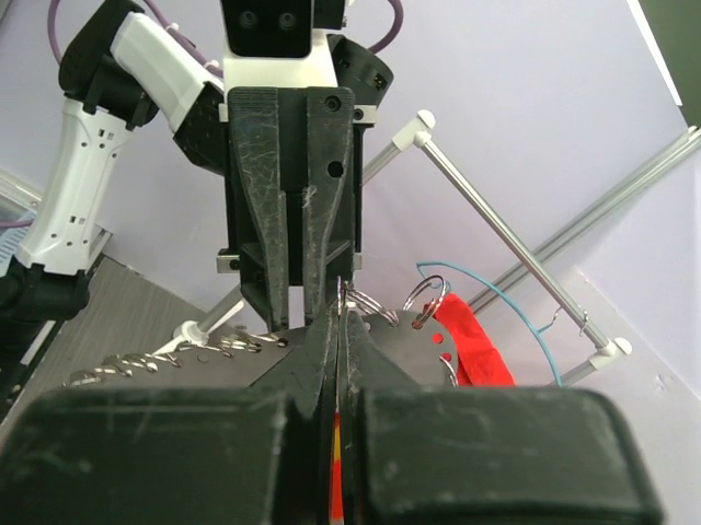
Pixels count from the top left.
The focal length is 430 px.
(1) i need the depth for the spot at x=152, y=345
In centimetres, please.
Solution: 72.7 centimetres
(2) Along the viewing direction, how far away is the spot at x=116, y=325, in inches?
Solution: 27.5 inches
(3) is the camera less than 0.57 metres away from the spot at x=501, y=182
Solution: No
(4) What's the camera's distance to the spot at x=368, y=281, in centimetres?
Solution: 96.3 centimetres
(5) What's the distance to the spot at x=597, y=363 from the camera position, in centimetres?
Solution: 67.6 centimetres
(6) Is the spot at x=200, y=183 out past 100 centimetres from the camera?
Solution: No
